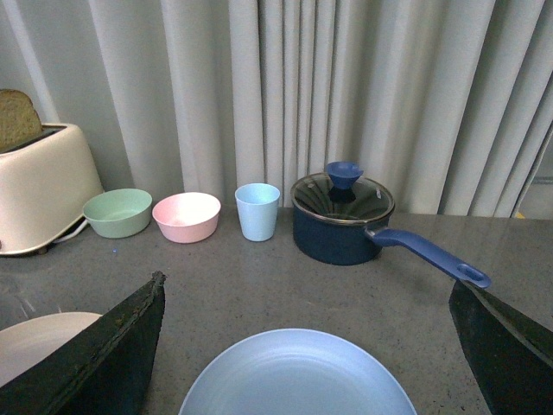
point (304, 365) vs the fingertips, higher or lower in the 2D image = lower
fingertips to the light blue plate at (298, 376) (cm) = 31.2
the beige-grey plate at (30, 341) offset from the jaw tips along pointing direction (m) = 0.188
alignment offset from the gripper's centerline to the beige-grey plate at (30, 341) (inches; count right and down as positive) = (-11.5, 10.1)
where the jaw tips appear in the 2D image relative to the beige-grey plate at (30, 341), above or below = above
